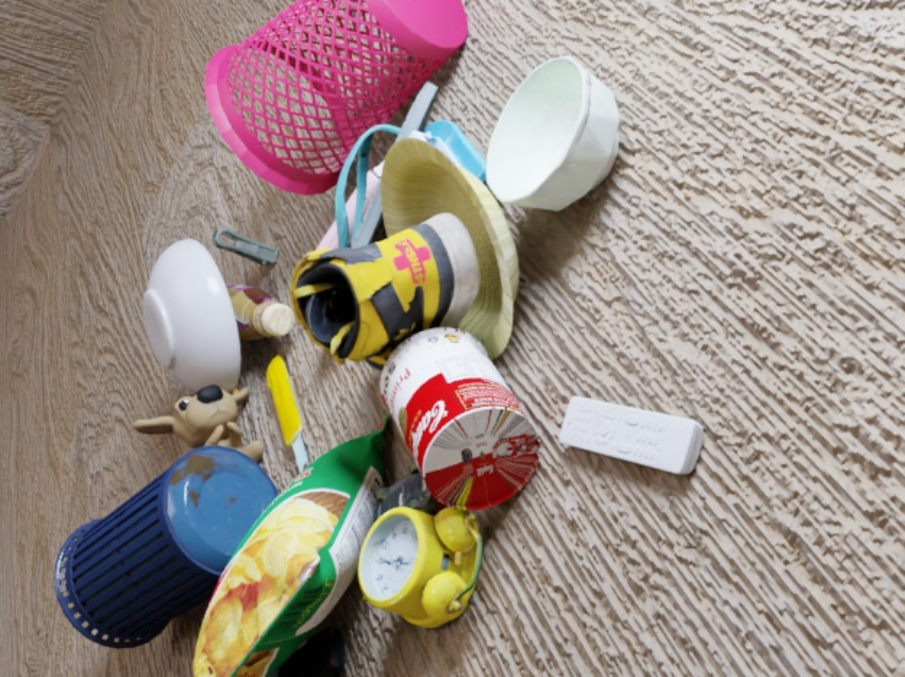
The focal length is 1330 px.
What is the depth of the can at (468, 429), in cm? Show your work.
Edge pixels: (419, 332), (504, 502)
Physical size across the line of sight ≈ 13.8 cm
Size in the image = √((504 − 419)² + (502 − 332)²) = 190 px
Depth = focal length × physical size ÷ size in the image = 1330 × 13.8 ÷ 190 = 96.6 cm
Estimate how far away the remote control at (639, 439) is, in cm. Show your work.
Edge pixels: (564, 417), (700, 451)
Physical size across the line of sight ≈ 9.0 cm
Size in the image = √((700 − 564)² + (451 − 417)²) = 140 px
Depth = focal length × physical size ÷ size in the image = 1330 × 9.0 ÷ 140 = 85.5 cm
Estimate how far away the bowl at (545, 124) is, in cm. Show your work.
Edge pixels: (555, 57), (555, 211)
Physical size across the line of sight ≈ 11.5 cm
Size in the image = 211 − 57 = 154 px
Depth = focal length × physical size ÷ size in the image = 1330 × 11.5 ÷ 154 = 99.3 cm
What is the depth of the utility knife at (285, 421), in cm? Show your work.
Edge pixels: (272, 358), (304, 472)
Physical size across the line of sight ≈ 11.8 cm
Size in the image = √((304 − 272)² + (472 − 358)²) = 118 px
Depth = focal length × physical size ÷ size in the image = 1330 × 11.8 ÷ 118 = 133.0 cm
